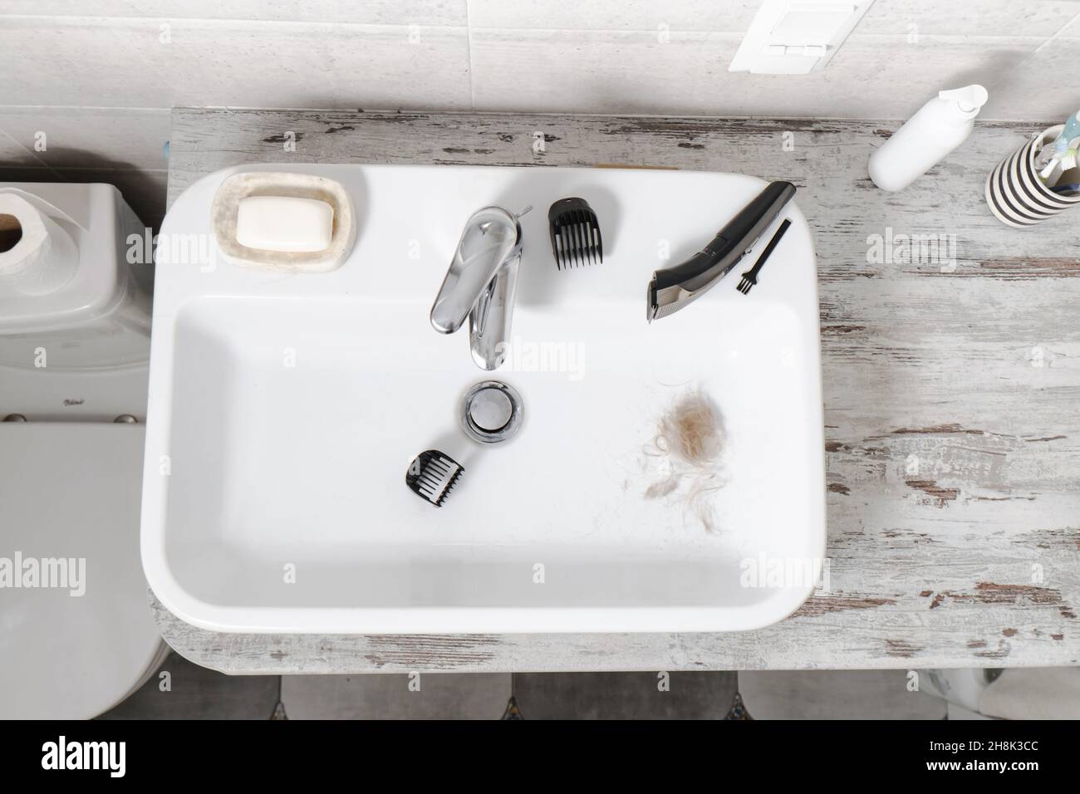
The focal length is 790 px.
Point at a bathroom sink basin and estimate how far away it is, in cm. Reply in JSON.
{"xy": [519, 506], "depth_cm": 74.3}
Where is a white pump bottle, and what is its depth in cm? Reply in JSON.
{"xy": [927, 137], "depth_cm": 71.4}
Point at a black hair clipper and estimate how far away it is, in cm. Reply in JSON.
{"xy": [716, 254], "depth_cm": 66.7}
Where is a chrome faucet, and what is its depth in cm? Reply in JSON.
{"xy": [483, 284], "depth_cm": 59.6}
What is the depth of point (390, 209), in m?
0.696
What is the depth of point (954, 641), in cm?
76.2
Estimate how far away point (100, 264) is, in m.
0.849
